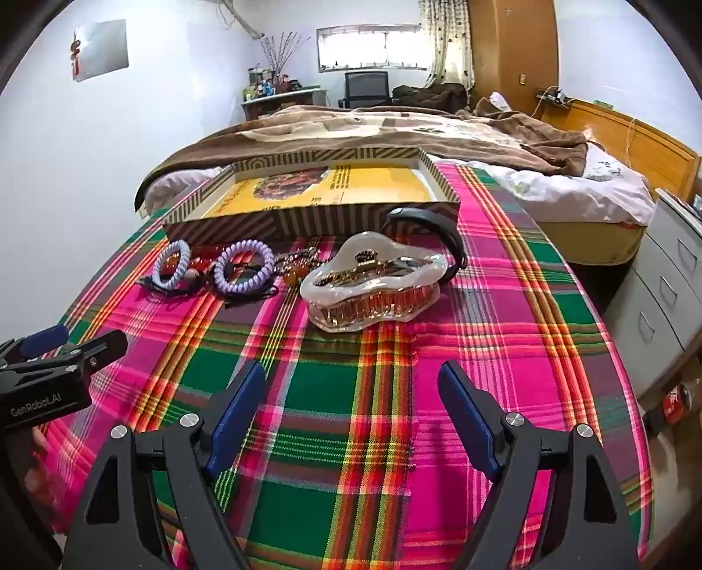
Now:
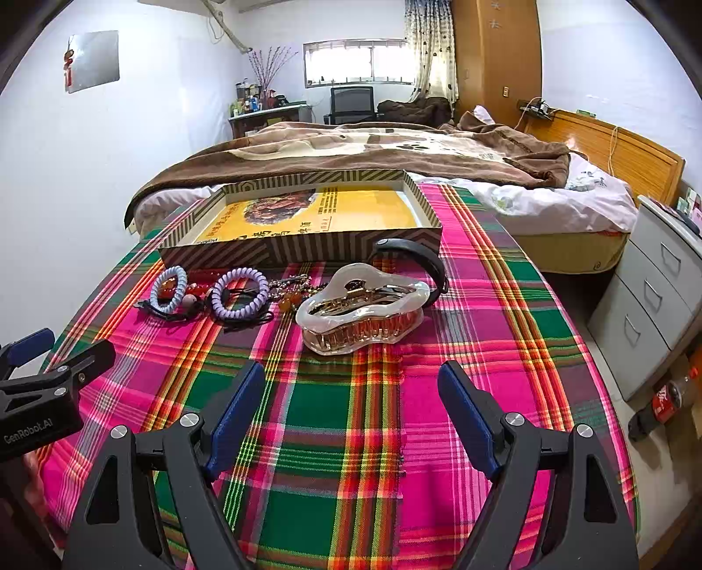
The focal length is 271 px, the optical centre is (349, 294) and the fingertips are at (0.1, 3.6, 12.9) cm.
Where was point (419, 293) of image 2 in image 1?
[436, 266]
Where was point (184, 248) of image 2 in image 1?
[189, 223]
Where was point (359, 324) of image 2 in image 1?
[370, 298]
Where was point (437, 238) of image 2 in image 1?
[454, 213]
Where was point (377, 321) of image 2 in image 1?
[389, 295]
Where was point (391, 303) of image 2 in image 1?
[404, 275]
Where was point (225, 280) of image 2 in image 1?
[229, 254]
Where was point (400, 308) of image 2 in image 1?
[415, 280]
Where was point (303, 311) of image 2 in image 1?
[308, 283]
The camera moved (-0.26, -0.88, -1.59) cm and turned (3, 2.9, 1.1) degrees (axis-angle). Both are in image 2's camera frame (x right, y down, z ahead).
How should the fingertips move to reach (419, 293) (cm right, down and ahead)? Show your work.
Match in image 1: (436, 266)
Lens distortion: too large to triangulate
Depth ≈ 17.2 cm
Right of the camera ≈ 4.6 cm
Down from the camera ≈ -0.1 cm
From the fingertips = (right, down, depth) - fingertips = (4.6, -0.1, 17.2) - (0.1, 3.6, 12.9) = (4.5, -3.7, 4.3) cm
If I closed now, would that point be between the fingertips? no
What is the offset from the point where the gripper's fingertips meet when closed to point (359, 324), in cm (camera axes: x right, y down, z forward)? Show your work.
Match in image 1: (370, 298)
Lens distortion: small
Without the rotation = (370, 298) rotated by (-3, -2.9, -1.1) degrees = (356, 312)
Shift in y = 312 - 324 = -12 px
Pixels from centre = 312 - 294 = 18 px
Depth = (focal length · move down - pixels from centre · move ahead) / shift = (271 · (-0.88) - 18 · (-1.59)) / (-12) = (-238.48 - (-28.62)) / (-12) = -209.86 / (-12) = 17.5 cm
Right of the camera = (x - centre x) · depth / focal length = (359 - 349) · 17.5 / 271 = 0.6 cm
Down from the camera = (y - centre y) · depth / focal length = (324 - 294) · 17.5 / 271 = 1.9 cm
From the fingertips = (right, down, depth) - fingertips = (0.6, 1.9, 17.5) - (0.1, 3.6, 12.9) = (0.5, -1.7, 4.6) cm
If I closed now, would that point be between the fingertips? no
